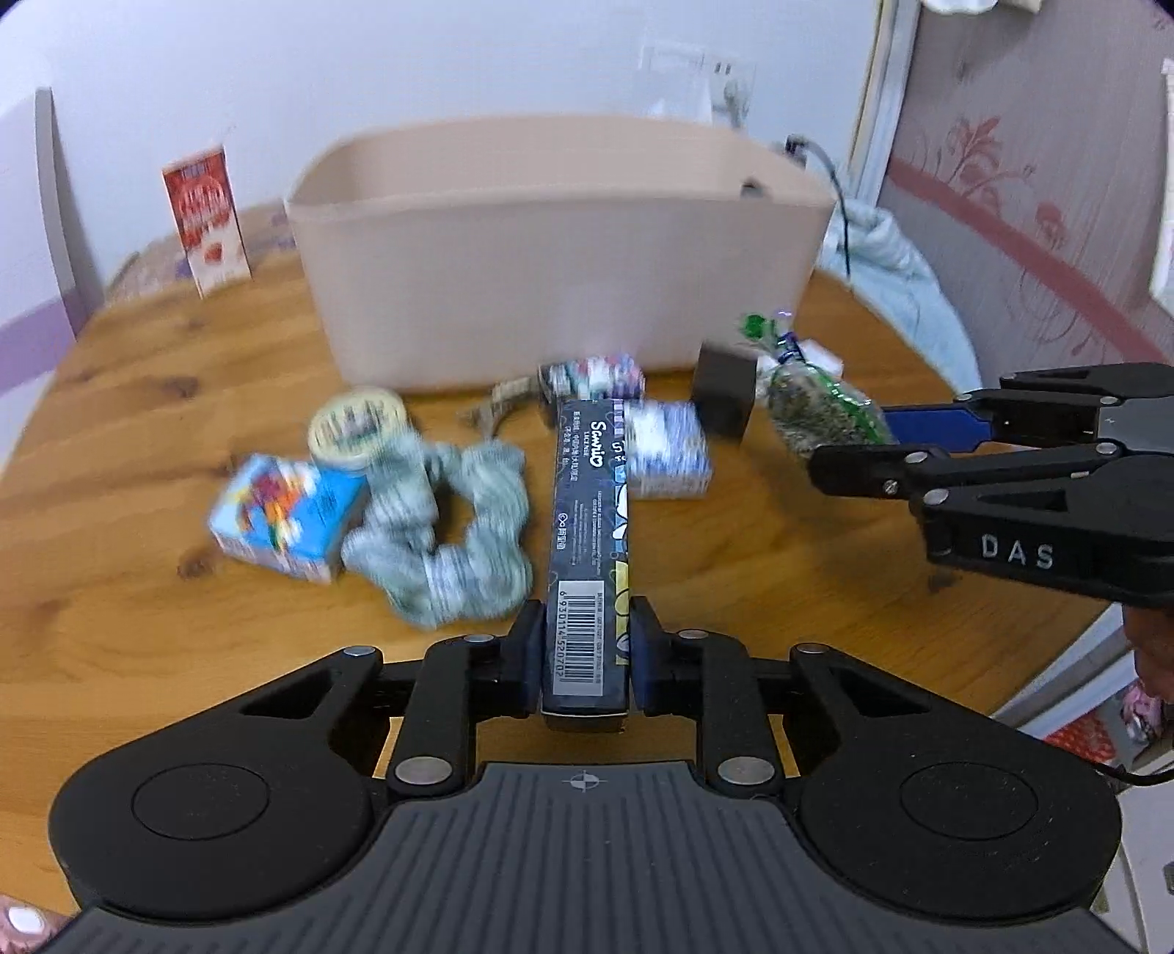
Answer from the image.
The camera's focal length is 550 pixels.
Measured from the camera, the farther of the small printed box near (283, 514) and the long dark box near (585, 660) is the small printed box.
